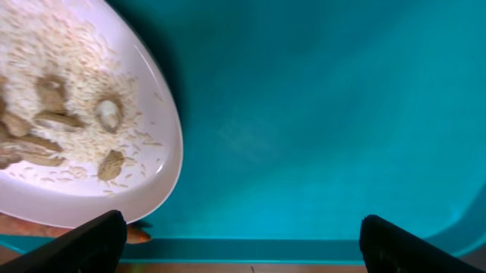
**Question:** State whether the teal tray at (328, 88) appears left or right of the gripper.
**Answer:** right

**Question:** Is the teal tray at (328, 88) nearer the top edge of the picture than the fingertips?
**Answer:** yes

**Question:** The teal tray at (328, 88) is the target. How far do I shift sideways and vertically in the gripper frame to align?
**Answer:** right 4.9 centimeters / up 3.6 centimeters

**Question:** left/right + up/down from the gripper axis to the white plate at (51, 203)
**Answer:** left 14.8 centimeters / down 5.7 centimeters

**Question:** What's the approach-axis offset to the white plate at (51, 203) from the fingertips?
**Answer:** 7.5 centimeters

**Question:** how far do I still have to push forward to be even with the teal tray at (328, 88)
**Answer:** 6.7 centimeters

